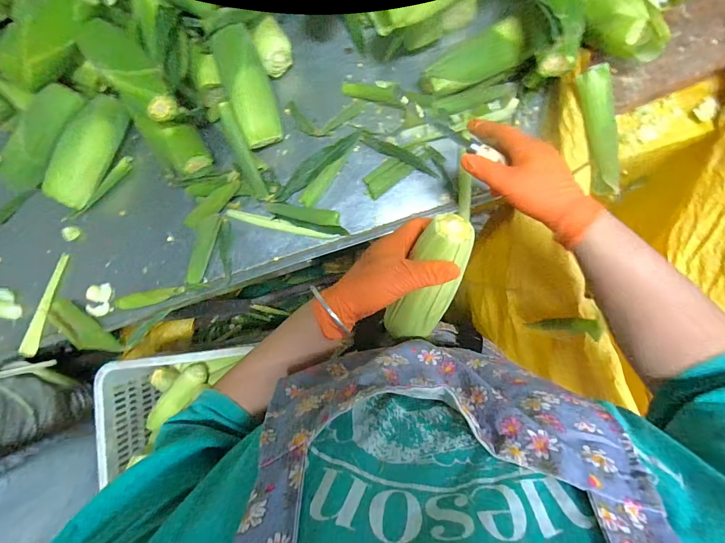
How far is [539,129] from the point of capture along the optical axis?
23.16 inches

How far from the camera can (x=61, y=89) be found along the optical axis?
2.075ft

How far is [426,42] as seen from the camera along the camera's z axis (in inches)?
22.90

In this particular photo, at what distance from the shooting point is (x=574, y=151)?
1.670ft

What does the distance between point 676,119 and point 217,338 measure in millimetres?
1413

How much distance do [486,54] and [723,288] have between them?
1.745 ft

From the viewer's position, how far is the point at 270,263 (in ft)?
2.005

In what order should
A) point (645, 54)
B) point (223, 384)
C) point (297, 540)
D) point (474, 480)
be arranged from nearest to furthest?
point (297, 540) → point (474, 480) → point (223, 384) → point (645, 54)

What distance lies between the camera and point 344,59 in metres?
0.644

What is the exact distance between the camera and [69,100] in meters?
0.647

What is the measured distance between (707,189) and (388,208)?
0.489m

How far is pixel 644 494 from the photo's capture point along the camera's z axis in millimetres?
182

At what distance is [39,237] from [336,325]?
0.632m

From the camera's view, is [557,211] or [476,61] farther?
[476,61]

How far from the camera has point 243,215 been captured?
61.9 cm

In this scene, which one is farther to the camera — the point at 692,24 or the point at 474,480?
the point at 692,24

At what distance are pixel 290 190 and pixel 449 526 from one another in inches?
20.39

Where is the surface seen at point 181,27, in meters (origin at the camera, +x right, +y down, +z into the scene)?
(-0.275, -0.371, 0.547)

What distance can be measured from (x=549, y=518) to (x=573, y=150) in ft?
1.605

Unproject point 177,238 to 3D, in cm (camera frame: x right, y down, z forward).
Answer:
(-33.1, -5.9, 64.4)

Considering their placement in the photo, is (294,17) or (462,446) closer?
(462,446)

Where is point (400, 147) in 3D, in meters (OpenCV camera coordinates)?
(0.062, -0.204, 0.591)

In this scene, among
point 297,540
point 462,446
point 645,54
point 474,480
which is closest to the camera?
point 297,540
